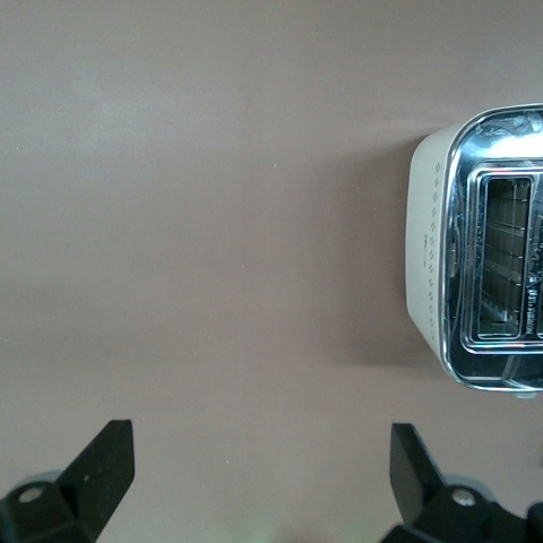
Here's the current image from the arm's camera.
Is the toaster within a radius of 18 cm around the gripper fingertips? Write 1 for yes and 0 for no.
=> 0
